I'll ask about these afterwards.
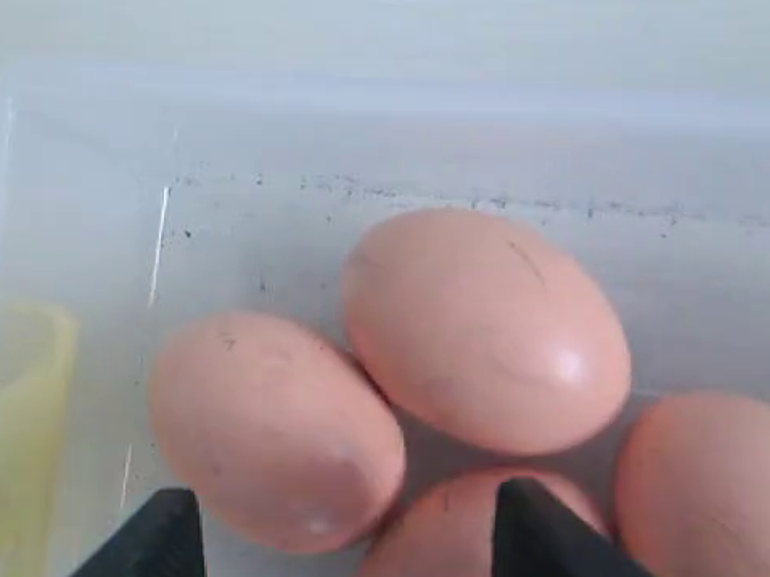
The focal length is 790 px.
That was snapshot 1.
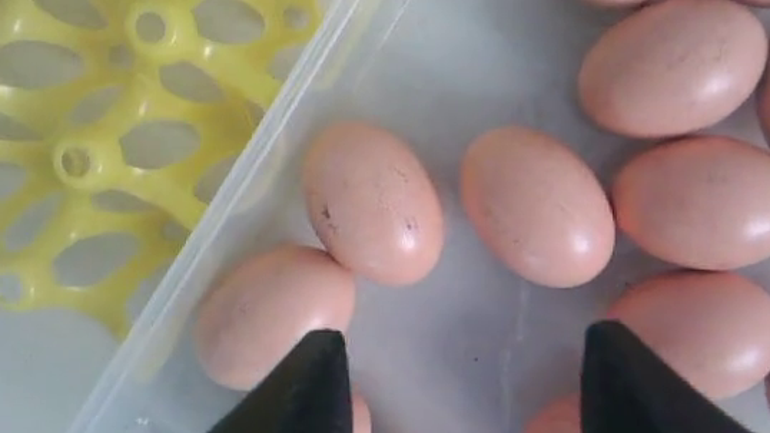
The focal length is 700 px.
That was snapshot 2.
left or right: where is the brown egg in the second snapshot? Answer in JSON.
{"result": "right"}
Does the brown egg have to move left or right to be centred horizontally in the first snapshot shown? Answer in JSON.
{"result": "right"}
